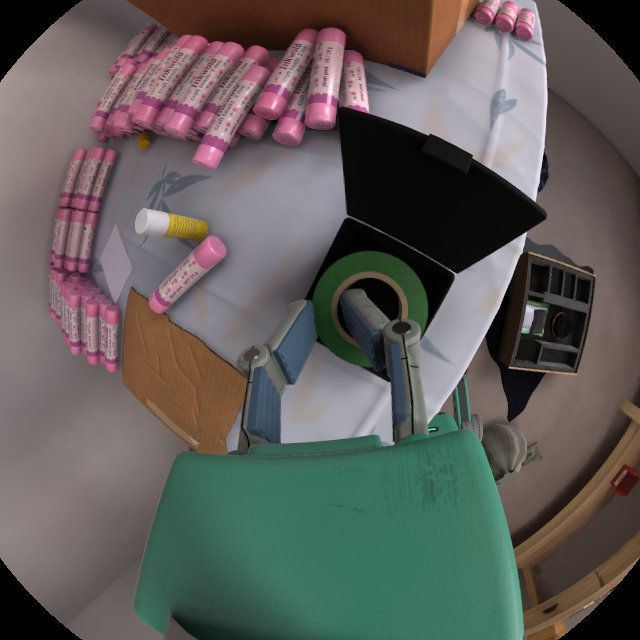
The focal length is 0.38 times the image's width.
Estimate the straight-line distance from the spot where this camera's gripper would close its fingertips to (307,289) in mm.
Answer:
83

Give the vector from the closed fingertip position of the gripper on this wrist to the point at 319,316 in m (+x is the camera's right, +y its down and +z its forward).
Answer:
(-0.005, -0.003, 0.004)

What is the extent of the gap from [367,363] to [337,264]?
56 mm

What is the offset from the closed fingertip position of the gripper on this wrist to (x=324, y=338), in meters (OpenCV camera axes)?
(-0.003, 0.009, 0.005)

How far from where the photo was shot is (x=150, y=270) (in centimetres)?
25.3

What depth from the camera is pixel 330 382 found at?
8.38 inches

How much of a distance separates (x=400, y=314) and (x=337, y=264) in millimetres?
44

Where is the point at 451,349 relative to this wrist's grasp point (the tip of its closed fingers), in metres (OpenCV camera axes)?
(0.105, 0.024, 0.053)

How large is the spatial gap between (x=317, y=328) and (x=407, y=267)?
2.29 inches

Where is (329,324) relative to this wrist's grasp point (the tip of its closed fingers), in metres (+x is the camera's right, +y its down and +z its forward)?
(0.000, 0.001, 0.003)

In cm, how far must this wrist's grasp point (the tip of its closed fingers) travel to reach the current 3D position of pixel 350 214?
7.3

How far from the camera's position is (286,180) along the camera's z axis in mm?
190

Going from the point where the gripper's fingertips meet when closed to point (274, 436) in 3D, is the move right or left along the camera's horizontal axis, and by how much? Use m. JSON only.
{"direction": "left", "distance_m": 0.021}

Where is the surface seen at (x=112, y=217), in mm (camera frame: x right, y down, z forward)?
(-345, -170, 268)

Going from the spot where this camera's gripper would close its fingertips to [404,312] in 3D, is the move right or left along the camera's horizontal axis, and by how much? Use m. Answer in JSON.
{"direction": "right", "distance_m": 0.039}

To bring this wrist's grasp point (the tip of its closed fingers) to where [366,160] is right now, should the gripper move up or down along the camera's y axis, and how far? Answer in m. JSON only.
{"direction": "up", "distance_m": 0.068}

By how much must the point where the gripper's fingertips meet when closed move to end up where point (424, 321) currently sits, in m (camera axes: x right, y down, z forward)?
(0.049, 0.000, -0.010)

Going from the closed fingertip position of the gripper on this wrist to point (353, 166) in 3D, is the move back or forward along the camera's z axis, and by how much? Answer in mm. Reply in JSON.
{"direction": "back", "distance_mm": 33}

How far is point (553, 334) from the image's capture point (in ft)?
2.02

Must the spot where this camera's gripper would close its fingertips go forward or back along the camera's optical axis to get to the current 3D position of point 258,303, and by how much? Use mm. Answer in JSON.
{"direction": "forward", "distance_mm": 91}
